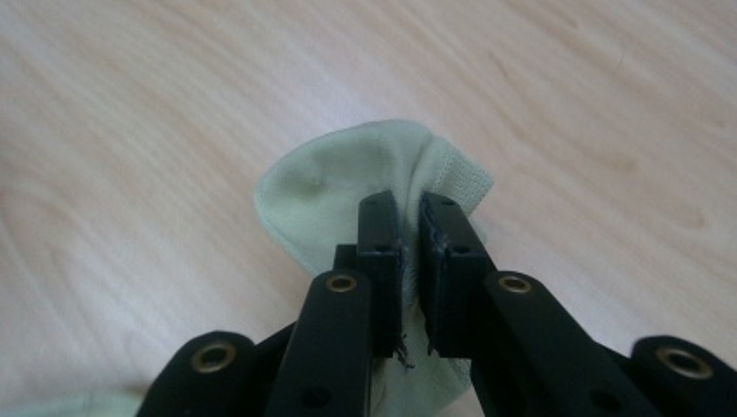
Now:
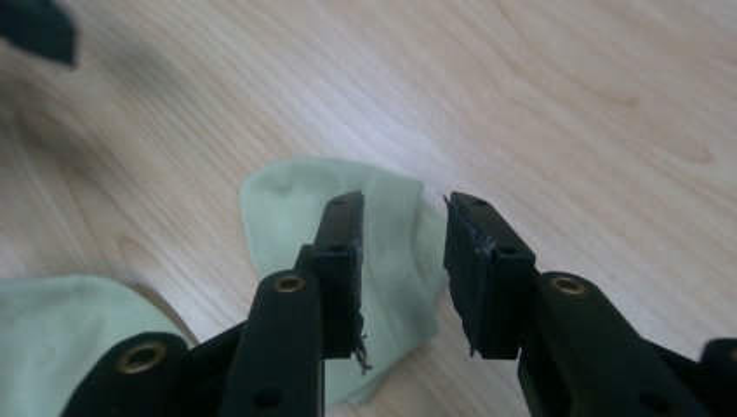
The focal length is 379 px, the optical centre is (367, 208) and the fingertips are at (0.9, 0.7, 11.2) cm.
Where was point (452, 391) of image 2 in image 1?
out of view
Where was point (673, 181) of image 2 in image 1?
[672, 247]
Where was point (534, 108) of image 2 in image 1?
[539, 175]
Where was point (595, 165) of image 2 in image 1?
[599, 234]
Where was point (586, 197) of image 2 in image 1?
[593, 267]
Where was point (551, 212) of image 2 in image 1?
[561, 284]
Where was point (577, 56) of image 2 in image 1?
[576, 119]
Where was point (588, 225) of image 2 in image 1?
[596, 294]
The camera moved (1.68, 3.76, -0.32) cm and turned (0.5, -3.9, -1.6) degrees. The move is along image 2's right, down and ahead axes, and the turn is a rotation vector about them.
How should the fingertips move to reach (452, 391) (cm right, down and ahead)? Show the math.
Match in image 1: out of view, so can't triangulate
Depth by eye ≈ 14.4 cm
Right of the camera = (x − centre x) × depth / focal length = (452 − 367) × 14.4 / 379 = 3.2 cm
Down from the camera = (y − centre y) × depth / focal length = (391 − 208) × 14.4 / 379 = 7.0 cm
From the fingertips = (right, down, depth) − fingertips = (3.2, 7.0, 14.4) − (0.9, 0.7, 11.2) = (2.3, 6.3, 3.2) cm
Would closing now pinch that exact spot? no
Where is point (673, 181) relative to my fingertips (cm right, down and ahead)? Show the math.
Match in image 1: (672, 247)
Lens distortion: small
Corrected for the turn = (672, 247) rotated by (-0.5, 3.9, 1.6) degrees = (716, 262)
Disparity in y = 262 − 181 = 81 px
Pixels from centre = 262 − 208 = 54 px
Depth = (focal length × move down − pixels from centre × move ahead) / disparity = (379 × 3.76 − 54 × (-0.32)) / 81 = (1425.04 − (-17.28)) / 81 = 1442.32 / 81 = 17.8 cm
Right of the camera = (x − centre x) × depth / focal length = (673 − 367) × 17.8 / 379 = 14.4 cm
Down from the camera = (y − centre y) × depth / focal length = (181 − 208) × 17.8 / 379 = -1.3 cm
From the fingertips = (right, down, depth) − fingertips = (14.4, -1.3, 17.8) − (0.9, 0.7, 11.2) = (13.5, -2.0, 6.6) cm
Would closing now pinch that exact spot? no
